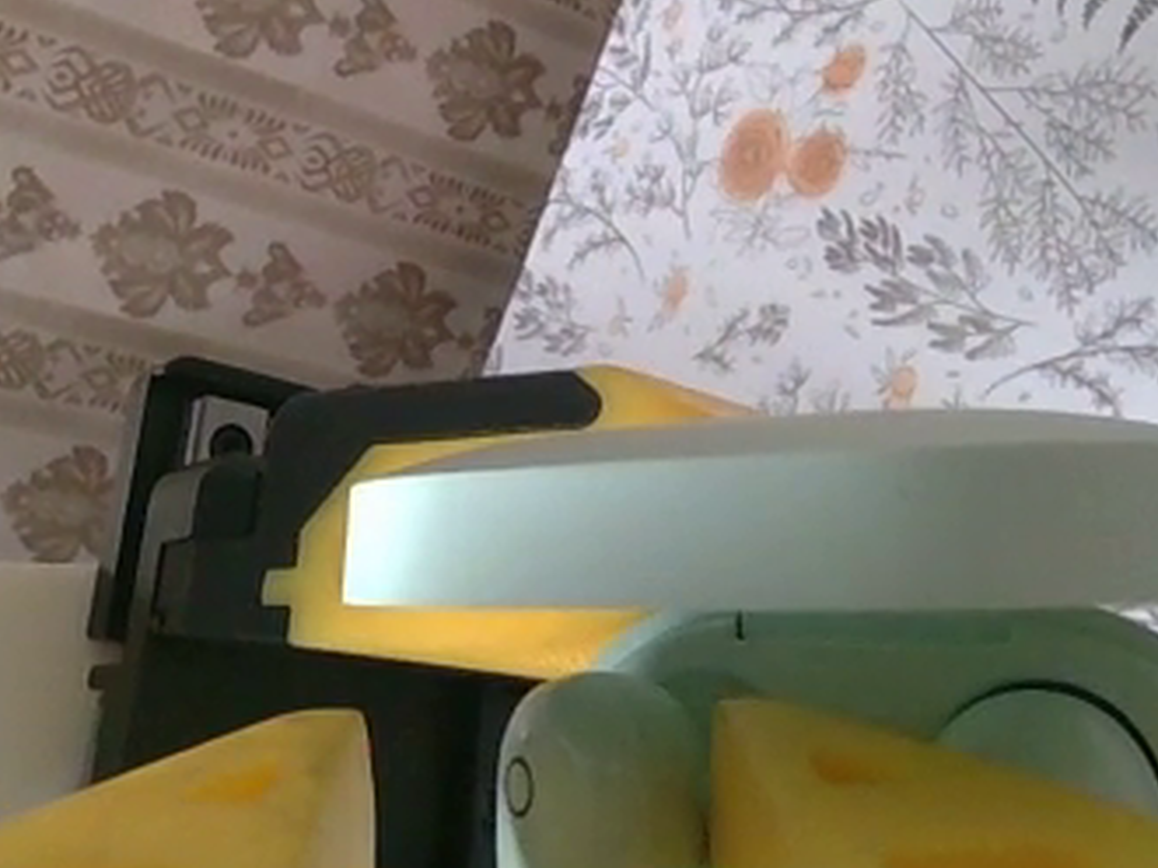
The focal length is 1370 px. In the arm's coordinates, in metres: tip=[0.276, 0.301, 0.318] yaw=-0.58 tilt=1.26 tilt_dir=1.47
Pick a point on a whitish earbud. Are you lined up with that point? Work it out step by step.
Whitish earbud: at (603, 810)
Where the gripper would land, going straight down: (541, 768)
Offset right in the picture ≈ 0.004 m
Offset up in the picture ≈ -0.003 m
Picture right, in the arm's axes = (cos(yaw), sin(yaw)) = (cos(-0.58), sin(-0.58)) = (0.836, -0.548)
Picture up, in the arm's axes = (-sin(yaw), cos(yaw)) = (0.548, 0.836)
Move = offset right × picture right + offset up × picture up = 0.004 × (0.836, -0.548) + (-0.003) × (0.548, 0.836) = (0.002, -0.005) m
Target = tip + move = (0.276, 0.301) + (0.002, -0.005) = (0.278, 0.296) m
Length of the move = √(0.002² + (-0.005)²) = 0.005 m
Lined up (within 0.02 m)? 0.005 < 0.02, so yes
